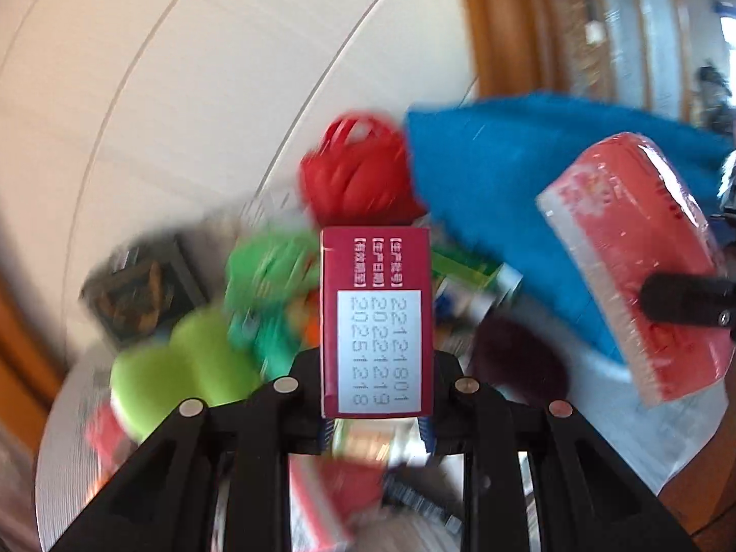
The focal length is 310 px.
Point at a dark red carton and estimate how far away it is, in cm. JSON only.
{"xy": [377, 319], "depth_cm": 6.3}
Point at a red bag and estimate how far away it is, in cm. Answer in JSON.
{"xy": [359, 171], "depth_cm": 64.8}
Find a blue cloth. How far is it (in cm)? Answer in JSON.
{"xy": [496, 187], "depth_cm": 41.6}
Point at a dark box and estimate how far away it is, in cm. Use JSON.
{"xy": [138, 288], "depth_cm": 50.8}
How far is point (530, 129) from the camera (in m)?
0.326
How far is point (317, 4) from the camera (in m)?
0.586
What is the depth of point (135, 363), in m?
0.265
